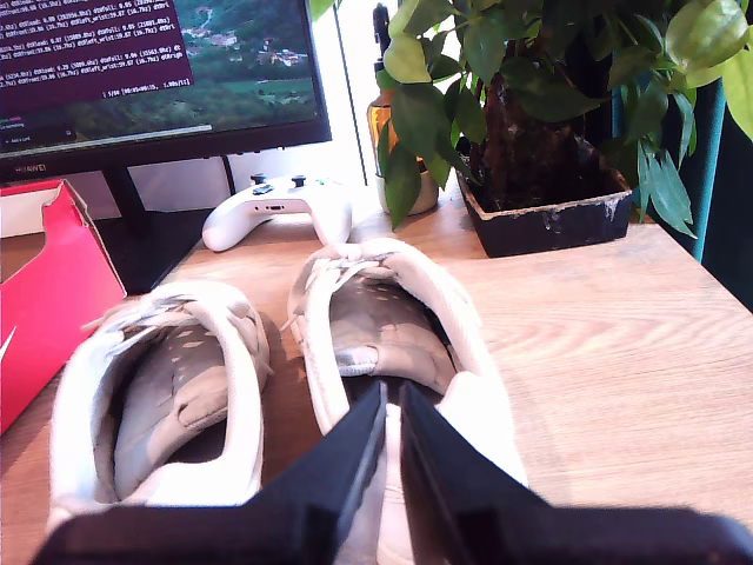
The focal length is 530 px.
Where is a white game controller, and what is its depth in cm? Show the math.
Location: (277, 206)
Edge pixels: (209, 216), (351, 206)
Size in pixels = √((351 − 209)² + (216 − 206)²) = 142 px
Actual size ≈ 14.9 cm
Depth = focal length × actual size / size in pixels = 530 × 14.9 / 142 = 55.6 cm
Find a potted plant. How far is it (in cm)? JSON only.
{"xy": [541, 177], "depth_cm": 49.7}
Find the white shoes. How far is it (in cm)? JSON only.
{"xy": [166, 390], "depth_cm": 27.7}
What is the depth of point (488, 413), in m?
0.21
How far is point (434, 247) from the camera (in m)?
0.48
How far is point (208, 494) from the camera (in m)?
0.20
